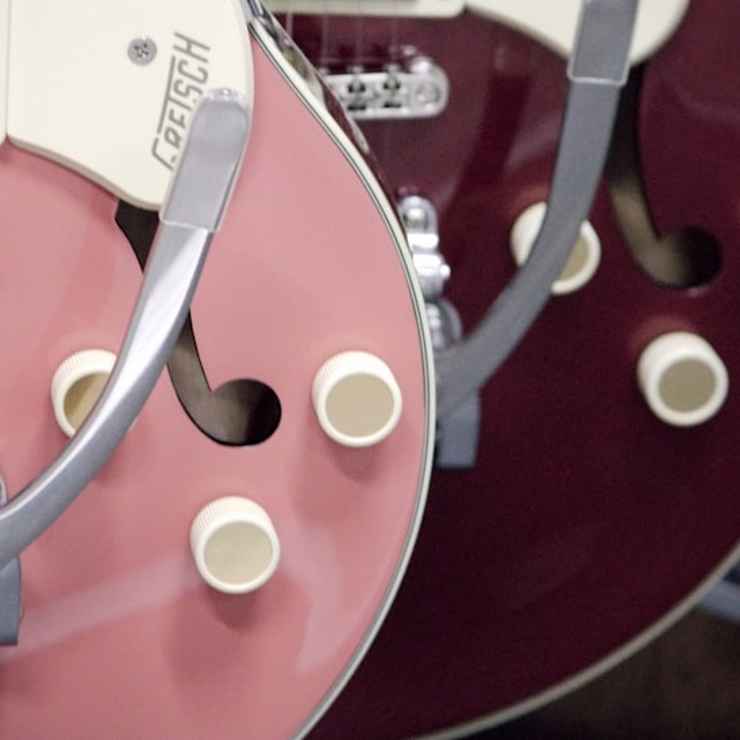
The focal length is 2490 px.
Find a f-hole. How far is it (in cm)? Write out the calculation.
Position in the image: (187, 373)
Opposite edges: (119, 203), (249, 443)
Span in the image = sqrt((249 - 119)^2 + (443 - 203)^2) = 273 px
Physical span: about 7.3 cm
Distance = focal length * physical span / span in the image = 2490 * 7.3 / 273 = 66.6 cm
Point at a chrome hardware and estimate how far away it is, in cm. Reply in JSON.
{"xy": [131, 362], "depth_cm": 61.3}
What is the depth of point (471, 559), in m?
0.796
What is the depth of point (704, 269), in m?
0.788
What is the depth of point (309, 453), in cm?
66.6
